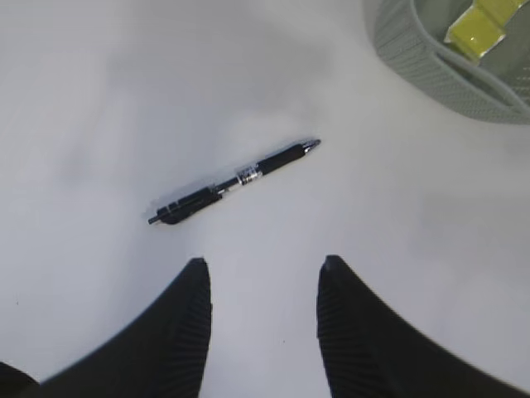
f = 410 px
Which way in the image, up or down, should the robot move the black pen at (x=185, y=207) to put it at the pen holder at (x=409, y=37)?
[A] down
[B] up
[B] up
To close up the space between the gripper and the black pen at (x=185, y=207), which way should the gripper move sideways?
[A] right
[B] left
[B] left
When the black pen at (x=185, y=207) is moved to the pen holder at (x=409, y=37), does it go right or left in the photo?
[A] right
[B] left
[A] right
